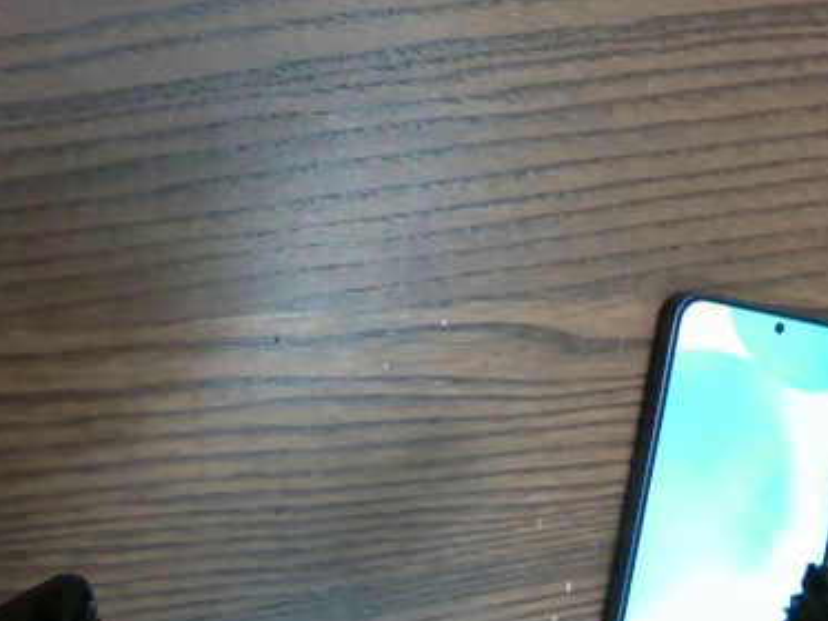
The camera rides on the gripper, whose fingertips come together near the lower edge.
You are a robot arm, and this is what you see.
finger-to-phone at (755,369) gap:
15.6 cm
